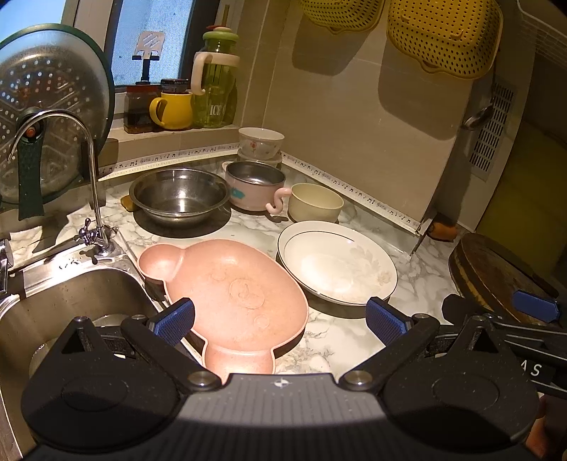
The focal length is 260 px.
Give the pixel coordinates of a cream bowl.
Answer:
(315, 202)

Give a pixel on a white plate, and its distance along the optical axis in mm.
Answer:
[337,262], 454 mm

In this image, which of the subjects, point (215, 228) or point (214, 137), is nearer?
point (215, 228)

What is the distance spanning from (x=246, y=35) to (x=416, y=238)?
65.5 cm

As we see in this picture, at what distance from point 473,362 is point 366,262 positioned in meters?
0.423

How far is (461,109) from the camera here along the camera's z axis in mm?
377

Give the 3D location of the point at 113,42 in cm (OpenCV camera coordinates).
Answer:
(-36.4, -41.9, 37.0)

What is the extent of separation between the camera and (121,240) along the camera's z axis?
0.401m

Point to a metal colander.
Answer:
(46, 106)

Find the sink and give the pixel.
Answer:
[63, 294]

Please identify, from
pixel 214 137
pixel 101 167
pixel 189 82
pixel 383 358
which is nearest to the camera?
pixel 383 358

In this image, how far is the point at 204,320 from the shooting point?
309mm

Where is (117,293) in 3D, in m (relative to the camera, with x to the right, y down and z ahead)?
(-0.281, 0.098, 0.387)

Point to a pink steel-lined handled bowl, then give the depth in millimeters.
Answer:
(255,184), 491 millimeters

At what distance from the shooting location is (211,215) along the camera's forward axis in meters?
0.506

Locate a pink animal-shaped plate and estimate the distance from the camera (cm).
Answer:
[230, 294], 35.4 cm

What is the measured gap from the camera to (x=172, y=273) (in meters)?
0.351

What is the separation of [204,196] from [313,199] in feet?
0.788

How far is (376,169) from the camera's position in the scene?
1.795 ft

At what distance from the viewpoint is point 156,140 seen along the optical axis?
1.639 feet

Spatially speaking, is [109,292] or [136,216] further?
[136,216]

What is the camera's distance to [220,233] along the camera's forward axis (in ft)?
1.530

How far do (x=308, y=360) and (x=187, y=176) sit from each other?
43.8cm
